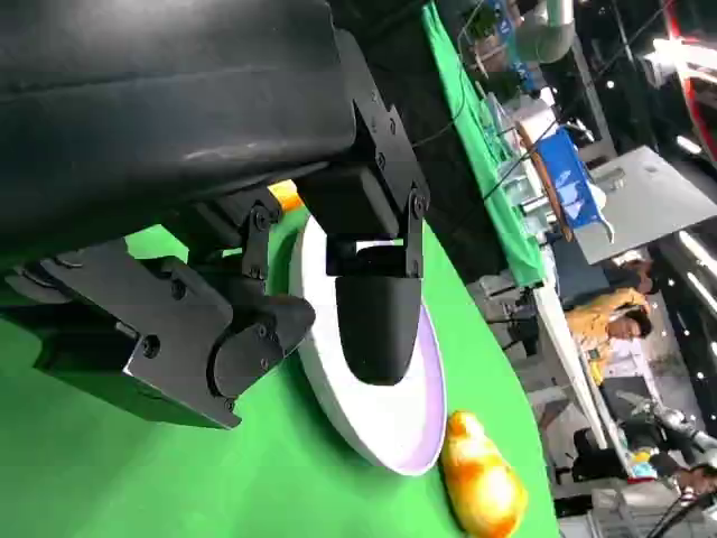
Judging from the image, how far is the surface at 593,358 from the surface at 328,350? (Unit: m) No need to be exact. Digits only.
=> 2.73
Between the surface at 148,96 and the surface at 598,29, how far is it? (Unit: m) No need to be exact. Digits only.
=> 6.27
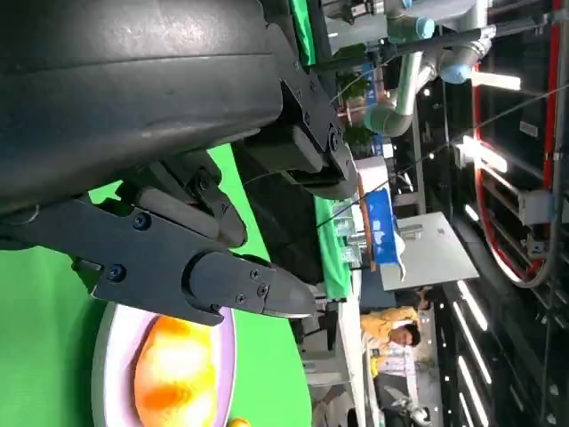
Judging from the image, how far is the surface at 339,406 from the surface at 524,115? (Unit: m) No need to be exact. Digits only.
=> 4.71
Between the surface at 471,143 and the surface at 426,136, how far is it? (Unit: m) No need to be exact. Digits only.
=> 0.70
